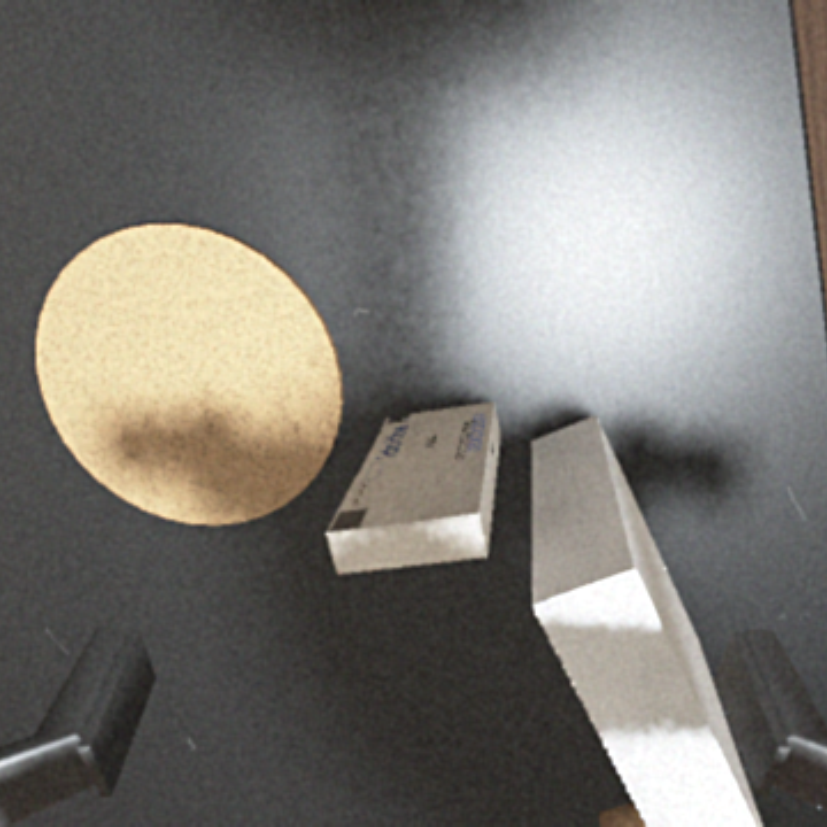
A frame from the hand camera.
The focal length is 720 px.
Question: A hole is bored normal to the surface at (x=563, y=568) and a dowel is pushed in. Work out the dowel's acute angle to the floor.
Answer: 0 degrees

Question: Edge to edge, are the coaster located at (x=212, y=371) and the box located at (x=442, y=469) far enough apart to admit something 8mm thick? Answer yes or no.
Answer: Yes

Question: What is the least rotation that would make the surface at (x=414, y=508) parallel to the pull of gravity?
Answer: 0 degrees

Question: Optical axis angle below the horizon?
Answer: 68 degrees

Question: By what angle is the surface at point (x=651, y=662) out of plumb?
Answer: 90 degrees

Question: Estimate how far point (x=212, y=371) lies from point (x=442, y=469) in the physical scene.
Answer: 93mm

